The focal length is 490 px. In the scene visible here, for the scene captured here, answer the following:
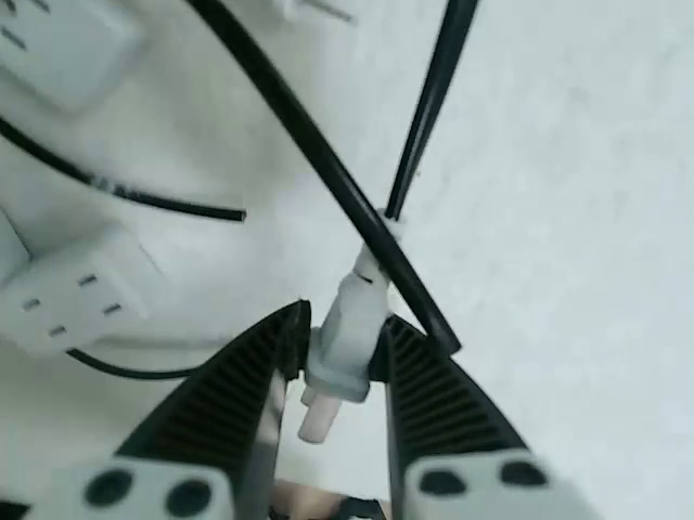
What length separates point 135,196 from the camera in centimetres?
15.2

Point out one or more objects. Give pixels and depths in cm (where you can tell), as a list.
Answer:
- thick cord (316, 152)
- held plug (352, 304): 11.7 cm
- nearby outlet (76, 286): 15.5 cm

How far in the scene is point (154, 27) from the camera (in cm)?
13.2

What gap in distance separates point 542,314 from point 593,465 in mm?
84

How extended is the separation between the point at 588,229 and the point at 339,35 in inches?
3.78

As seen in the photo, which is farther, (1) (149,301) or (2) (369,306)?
(1) (149,301)

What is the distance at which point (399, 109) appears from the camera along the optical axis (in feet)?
0.460

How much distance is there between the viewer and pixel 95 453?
0.697 feet

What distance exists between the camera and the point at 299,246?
16.1cm

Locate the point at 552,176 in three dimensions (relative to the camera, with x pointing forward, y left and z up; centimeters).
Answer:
(14.8, -5.9, 2.5)

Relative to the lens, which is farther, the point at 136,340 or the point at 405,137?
the point at 136,340

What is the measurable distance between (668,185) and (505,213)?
48mm

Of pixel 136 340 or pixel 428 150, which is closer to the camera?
pixel 428 150

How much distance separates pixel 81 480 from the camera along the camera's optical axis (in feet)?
0.236

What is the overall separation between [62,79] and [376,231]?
3.37 inches

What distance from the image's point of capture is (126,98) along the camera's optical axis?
0.460ft

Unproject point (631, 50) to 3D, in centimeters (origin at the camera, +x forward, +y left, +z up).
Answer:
(13.1, -7.4, 5.6)

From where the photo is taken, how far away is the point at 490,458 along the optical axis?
8.0 centimetres
